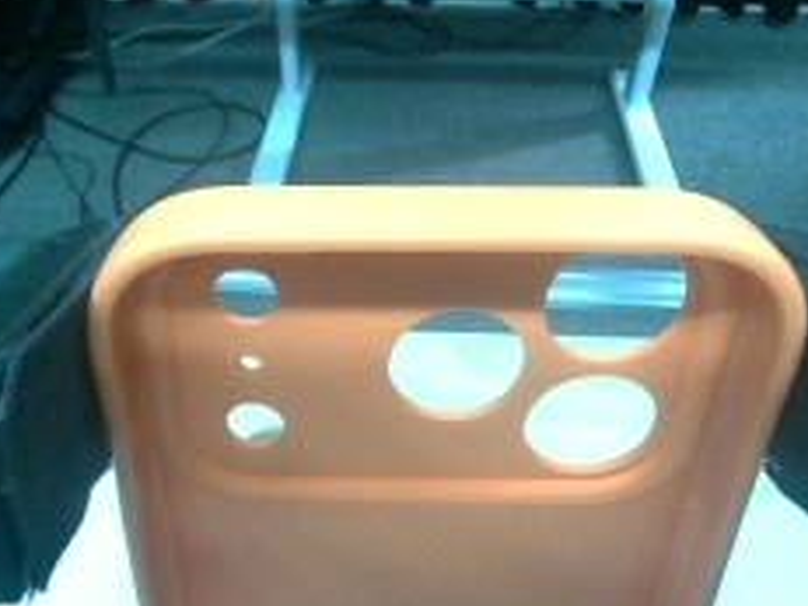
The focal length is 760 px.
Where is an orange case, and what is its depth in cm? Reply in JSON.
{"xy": [379, 530], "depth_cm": 9.4}
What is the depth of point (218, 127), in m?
1.647
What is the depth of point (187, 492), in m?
0.091
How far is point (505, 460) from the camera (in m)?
0.090
